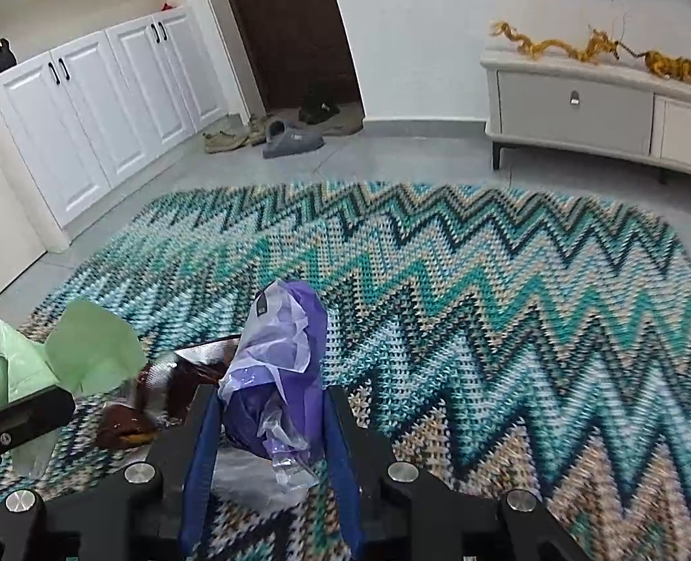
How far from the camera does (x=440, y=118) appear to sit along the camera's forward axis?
1.63 m

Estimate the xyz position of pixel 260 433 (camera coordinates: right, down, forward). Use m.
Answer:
(-0.022, 0.043, 0.104)

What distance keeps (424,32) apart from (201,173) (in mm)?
1275

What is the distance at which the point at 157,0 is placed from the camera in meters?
1.87

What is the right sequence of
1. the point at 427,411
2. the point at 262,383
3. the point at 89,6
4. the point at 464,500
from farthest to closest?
the point at 89,6, the point at 427,411, the point at 262,383, the point at 464,500

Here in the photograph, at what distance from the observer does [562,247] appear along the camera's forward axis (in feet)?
0.87

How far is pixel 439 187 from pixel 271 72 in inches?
96.20

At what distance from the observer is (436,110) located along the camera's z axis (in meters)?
1.61

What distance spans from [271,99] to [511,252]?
8.566 ft

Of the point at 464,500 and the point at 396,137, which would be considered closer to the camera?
the point at 464,500

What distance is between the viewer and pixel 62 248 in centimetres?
155.6

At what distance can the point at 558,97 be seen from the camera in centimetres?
110.4

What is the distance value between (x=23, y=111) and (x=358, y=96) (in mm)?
1827

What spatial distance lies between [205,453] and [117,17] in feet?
8.29

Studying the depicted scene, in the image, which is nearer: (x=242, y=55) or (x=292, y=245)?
(x=292, y=245)

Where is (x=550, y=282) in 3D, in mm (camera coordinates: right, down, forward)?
(136, 0, 241)

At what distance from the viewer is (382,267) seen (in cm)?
28.3

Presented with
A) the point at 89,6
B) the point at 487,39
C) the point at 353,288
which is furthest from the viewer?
the point at 89,6

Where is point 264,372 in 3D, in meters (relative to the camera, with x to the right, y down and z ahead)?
(-0.022, 0.026, 0.108)

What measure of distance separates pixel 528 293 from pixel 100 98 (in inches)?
82.63

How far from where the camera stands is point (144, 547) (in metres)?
0.06

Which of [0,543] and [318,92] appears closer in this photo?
[0,543]

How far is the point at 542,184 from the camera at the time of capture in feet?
4.13
